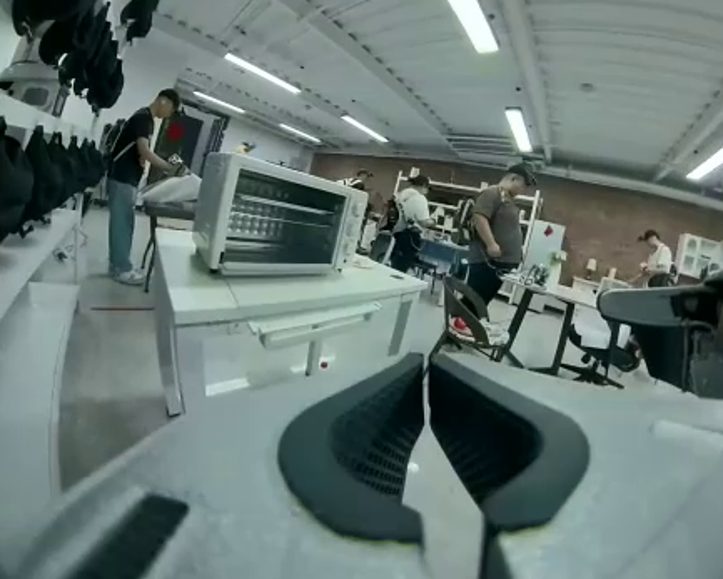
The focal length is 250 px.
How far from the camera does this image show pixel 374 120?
169.61 inches

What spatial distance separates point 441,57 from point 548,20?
1.312 metres

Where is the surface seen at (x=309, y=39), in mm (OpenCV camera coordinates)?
(-848, -2991, 2237)

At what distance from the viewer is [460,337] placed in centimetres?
143.9

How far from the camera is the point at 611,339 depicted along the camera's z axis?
1.309m

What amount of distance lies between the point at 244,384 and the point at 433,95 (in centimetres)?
399.0

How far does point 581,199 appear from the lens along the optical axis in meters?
3.185

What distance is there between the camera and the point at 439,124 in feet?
12.241

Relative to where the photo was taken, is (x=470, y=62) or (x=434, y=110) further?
(x=434, y=110)

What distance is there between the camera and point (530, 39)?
1.116m

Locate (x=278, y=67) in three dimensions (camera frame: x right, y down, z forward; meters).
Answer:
(-1.576, -3.433, 3.148)

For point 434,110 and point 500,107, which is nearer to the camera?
point 500,107

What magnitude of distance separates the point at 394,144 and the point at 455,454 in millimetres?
5694

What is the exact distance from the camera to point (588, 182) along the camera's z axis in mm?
3045

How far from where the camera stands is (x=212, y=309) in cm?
43.3

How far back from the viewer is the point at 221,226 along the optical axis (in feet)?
1.732

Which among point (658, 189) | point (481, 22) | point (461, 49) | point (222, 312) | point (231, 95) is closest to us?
point (222, 312)

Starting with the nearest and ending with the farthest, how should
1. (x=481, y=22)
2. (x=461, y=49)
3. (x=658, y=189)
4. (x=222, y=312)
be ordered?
1. (x=222, y=312)
2. (x=481, y=22)
3. (x=461, y=49)
4. (x=658, y=189)

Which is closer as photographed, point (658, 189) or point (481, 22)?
point (481, 22)

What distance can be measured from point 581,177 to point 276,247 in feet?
16.447

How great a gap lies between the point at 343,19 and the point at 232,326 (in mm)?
3126

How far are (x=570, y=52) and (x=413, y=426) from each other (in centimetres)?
295.0

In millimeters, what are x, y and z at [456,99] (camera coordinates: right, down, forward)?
(1272, -2730, 2781)
